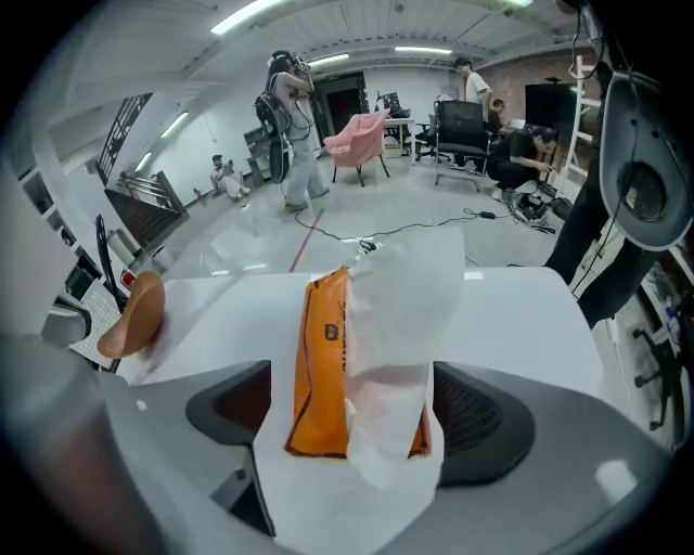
Q1. the depth at point (384, 242) (cm)? Digits only.
A1. 98

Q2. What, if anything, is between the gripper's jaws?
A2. An orange packet with white tissue

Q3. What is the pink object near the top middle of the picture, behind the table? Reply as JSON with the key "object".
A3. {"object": "armchair"}

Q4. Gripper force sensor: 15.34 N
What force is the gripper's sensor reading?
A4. The gripper's force sensor reads 15.34 N.

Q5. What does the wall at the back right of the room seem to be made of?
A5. Brick

Q6. Which is the more faraway one, point (293, 236) or the pack at (322, 369)?
A6. point (293, 236)

